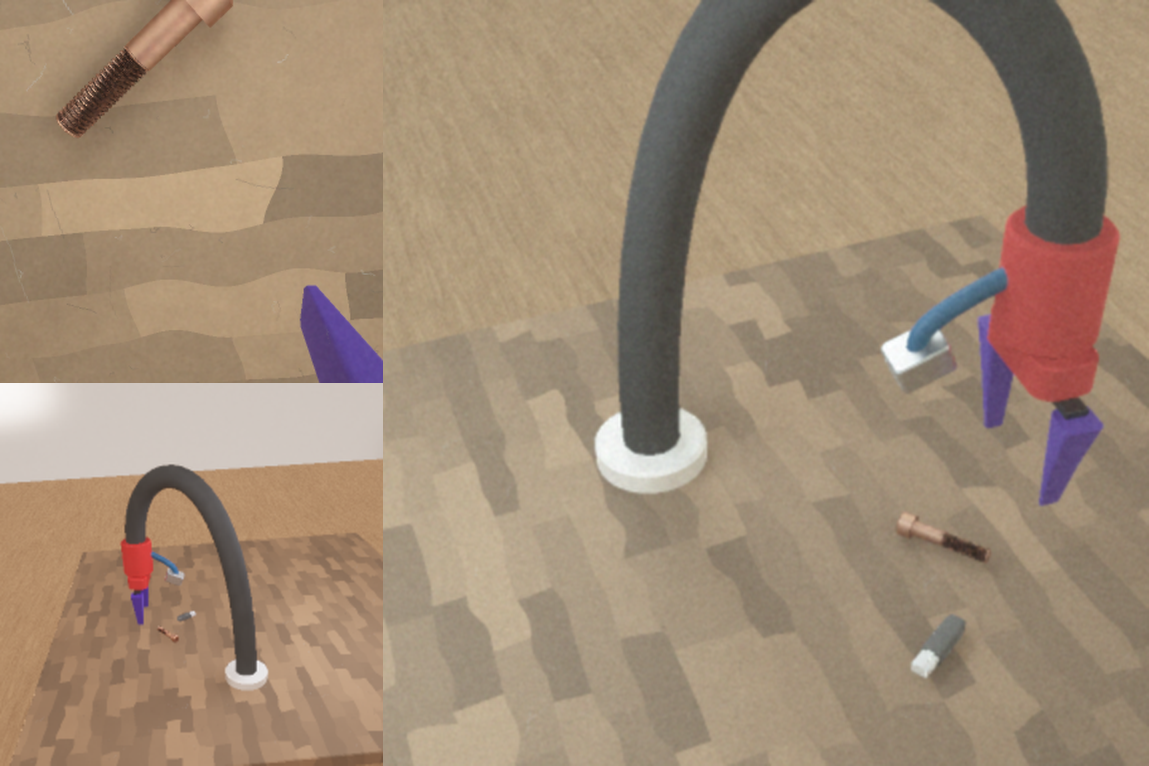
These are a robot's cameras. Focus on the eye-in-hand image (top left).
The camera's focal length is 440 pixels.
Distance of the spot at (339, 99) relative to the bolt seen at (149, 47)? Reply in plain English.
A straight line from the bolt seen at (149, 47) to the spot at (339, 99) would be 7.5 cm long.
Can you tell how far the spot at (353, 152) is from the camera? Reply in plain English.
The spot at (353, 152) is at a depth of 17.4 cm.
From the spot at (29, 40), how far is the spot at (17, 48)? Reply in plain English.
From the spot at (29, 40) to the spot at (17, 48) it is 0.5 cm.
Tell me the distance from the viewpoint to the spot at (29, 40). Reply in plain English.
Along the camera's viewing axis, the spot at (29, 40) is 15.1 cm out.
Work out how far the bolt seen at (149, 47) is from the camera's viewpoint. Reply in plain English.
The depth of the bolt seen at (149, 47) is 13.9 cm.
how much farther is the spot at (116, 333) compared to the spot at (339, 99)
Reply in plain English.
Compared with the spot at (339, 99), the spot at (116, 333) is farther from the lens by 4.6 cm.
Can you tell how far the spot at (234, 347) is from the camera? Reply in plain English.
The spot at (234, 347) has a depth from the camera of 21.6 cm.
